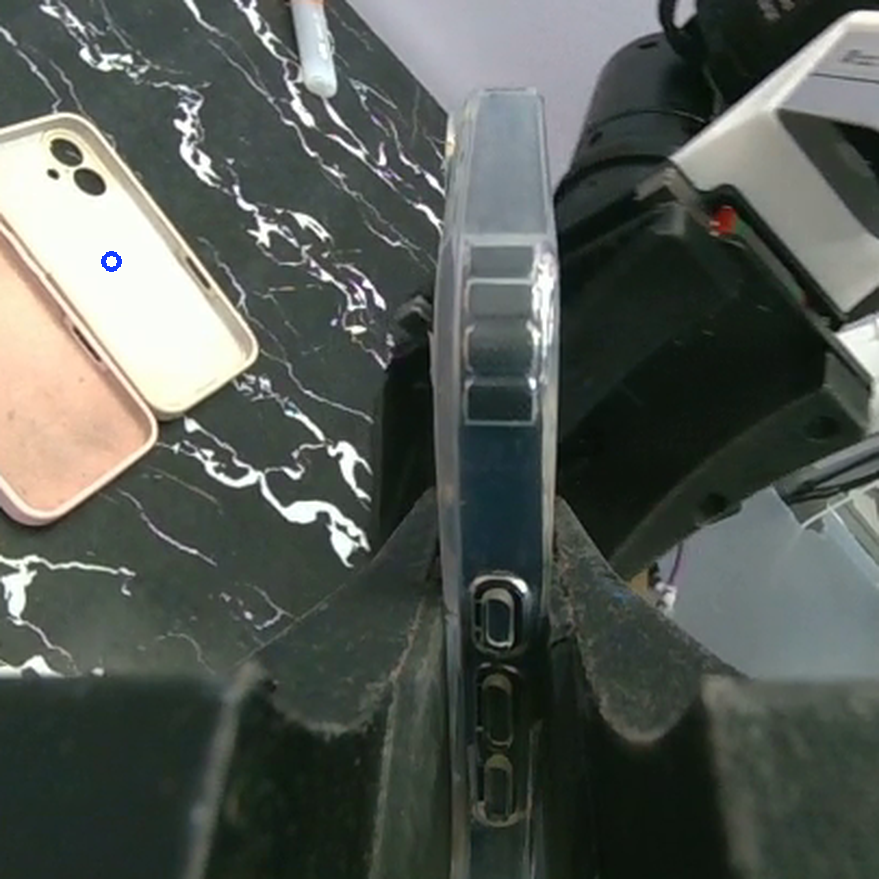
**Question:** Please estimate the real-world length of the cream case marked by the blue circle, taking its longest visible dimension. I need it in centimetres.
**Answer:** Roughly 15.3cm at its longest.

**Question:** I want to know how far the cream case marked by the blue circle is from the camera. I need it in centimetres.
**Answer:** Approximately 44.5cm.

